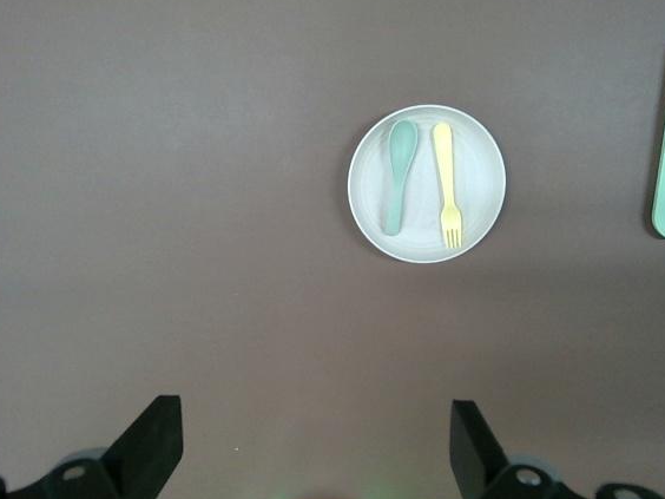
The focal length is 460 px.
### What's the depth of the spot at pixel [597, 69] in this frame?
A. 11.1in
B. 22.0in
B

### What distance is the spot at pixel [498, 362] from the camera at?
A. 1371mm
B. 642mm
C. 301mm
B

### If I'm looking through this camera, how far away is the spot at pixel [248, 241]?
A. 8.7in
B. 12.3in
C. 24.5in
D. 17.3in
C

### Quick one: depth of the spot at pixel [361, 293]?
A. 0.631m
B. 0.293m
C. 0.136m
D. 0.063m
A

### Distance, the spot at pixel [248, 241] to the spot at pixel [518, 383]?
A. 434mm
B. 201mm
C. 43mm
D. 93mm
A

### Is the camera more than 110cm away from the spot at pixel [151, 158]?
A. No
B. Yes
A

